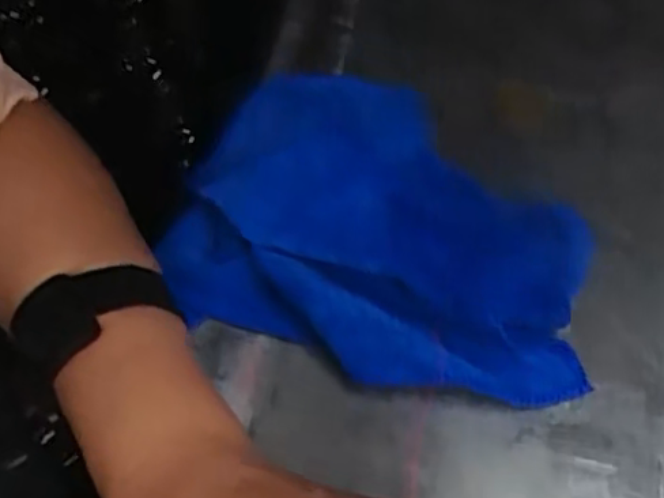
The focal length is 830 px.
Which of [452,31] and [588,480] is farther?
[452,31]

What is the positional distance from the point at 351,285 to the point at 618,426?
14.5cm

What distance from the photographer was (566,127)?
0.480m

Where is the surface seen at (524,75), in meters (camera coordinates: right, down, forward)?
(0.119, -0.108, 0.507)

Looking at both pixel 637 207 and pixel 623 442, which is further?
pixel 637 207

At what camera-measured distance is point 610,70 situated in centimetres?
49.7

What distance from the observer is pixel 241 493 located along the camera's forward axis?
0.250 m

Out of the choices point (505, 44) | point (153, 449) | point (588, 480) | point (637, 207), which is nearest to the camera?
point (153, 449)

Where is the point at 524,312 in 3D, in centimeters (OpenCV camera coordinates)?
(9.3, 3.1, 39.6)

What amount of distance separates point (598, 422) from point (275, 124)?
0.740 feet

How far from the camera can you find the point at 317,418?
15.73 inches

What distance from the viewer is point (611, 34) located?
0.515 meters

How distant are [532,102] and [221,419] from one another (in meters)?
0.302

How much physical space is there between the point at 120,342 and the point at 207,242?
0.121m

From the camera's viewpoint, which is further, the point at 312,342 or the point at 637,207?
the point at 637,207

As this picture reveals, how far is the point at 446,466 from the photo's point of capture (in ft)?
1.256

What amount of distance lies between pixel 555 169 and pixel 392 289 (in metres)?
0.132

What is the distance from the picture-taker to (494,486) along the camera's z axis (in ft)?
1.235

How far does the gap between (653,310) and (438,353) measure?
0.407 ft

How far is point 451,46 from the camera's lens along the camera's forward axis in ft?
1.755

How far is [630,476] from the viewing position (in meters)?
0.379

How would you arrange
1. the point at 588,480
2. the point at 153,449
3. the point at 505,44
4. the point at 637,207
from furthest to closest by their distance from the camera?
the point at 505,44 → the point at 637,207 → the point at 588,480 → the point at 153,449

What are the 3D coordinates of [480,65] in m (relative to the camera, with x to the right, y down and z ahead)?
(0.095, -0.116, 0.522)
